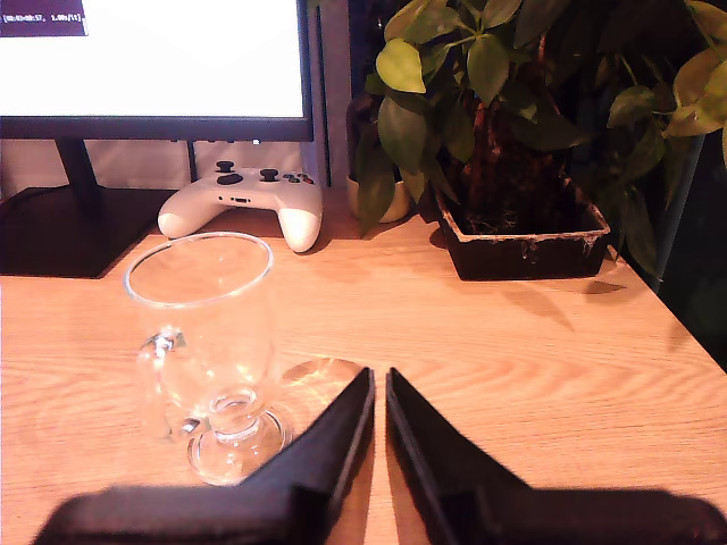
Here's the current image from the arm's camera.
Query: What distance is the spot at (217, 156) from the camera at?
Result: 0.592 m
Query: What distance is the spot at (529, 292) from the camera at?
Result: 0.397 m
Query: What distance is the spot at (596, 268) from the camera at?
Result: 0.417 m
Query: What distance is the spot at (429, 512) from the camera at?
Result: 0.078 m
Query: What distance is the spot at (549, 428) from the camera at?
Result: 0.286 m
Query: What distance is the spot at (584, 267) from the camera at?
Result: 0.416 m
